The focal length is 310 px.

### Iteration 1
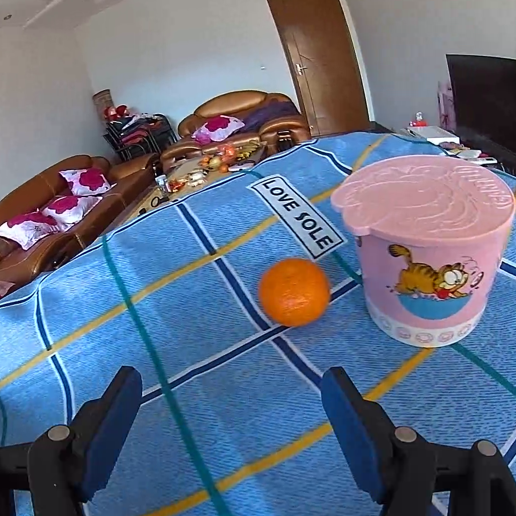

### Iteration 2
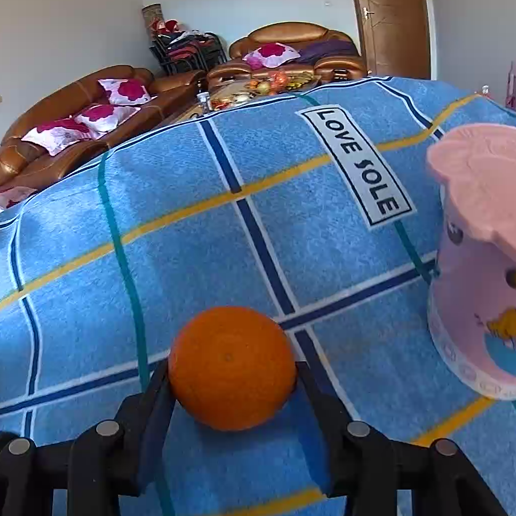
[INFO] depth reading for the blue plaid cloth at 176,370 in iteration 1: 20 cm.
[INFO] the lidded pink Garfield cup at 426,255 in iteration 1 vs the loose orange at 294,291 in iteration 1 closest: The lidded pink Garfield cup.
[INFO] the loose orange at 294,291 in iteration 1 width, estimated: 5 cm.
